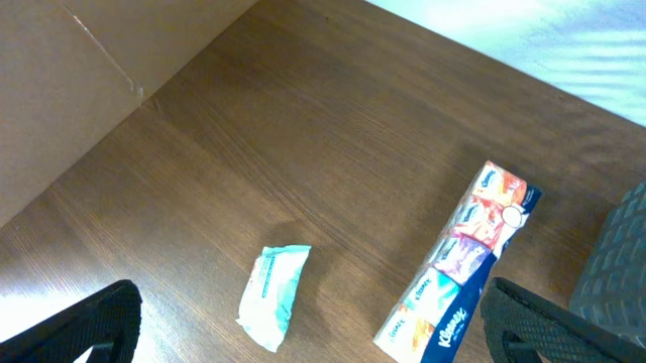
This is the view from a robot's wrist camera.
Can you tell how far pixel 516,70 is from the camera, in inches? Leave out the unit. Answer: 21.5
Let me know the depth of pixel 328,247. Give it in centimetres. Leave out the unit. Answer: 44.9
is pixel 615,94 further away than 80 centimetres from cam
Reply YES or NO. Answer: NO
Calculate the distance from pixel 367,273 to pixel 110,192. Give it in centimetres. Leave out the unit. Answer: 41.4
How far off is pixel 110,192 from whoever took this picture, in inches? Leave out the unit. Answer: 20.1
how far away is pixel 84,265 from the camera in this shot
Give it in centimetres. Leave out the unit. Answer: 46.5
